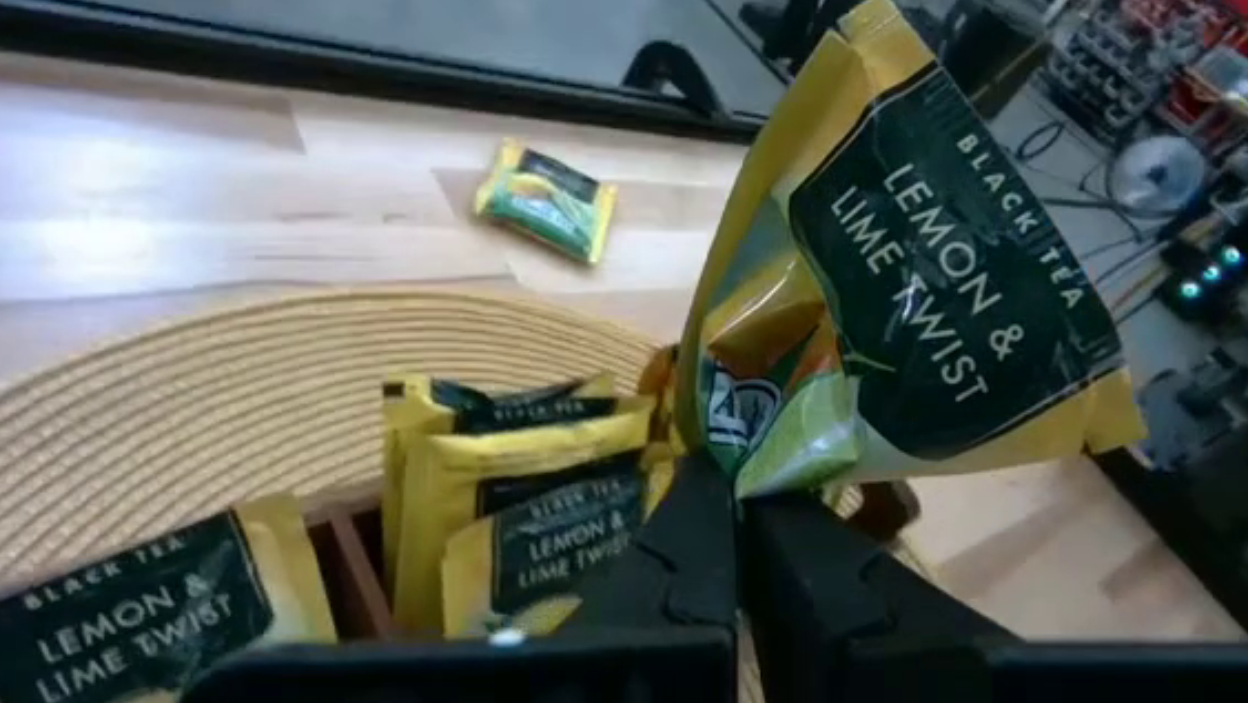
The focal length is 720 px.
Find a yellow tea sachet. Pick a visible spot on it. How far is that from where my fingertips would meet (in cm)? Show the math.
Where the fingertips would meet: at (744, 491), depth ≈ 11.0 cm
Yellow tea sachet: at (901, 351), depth ≈ 8.3 cm
Ahead = object depth − fingertip depth = 8.3 − 11.0 = -2.7 cm
Right of the fingertips ≈ 1.6 cm
Down from the fingertips ≈ -2.1 cm
Distance = √(ahead² + right² + down²) = √((-2.7)² + 1.6² + (-2.1)²) = 3.8 cm
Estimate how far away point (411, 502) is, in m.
0.149
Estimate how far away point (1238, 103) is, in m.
3.198
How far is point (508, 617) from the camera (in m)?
0.154
